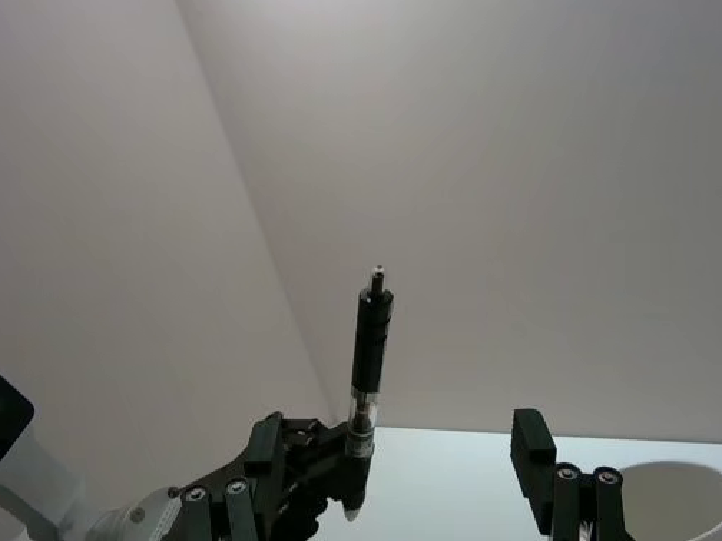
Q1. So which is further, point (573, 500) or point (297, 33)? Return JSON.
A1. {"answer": "point (297, 33)"}

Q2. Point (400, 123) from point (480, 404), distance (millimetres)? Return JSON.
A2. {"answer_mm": 390}

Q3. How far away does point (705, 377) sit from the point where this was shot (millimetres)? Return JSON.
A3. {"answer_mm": 528}

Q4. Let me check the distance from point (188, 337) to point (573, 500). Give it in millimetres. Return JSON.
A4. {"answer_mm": 769}

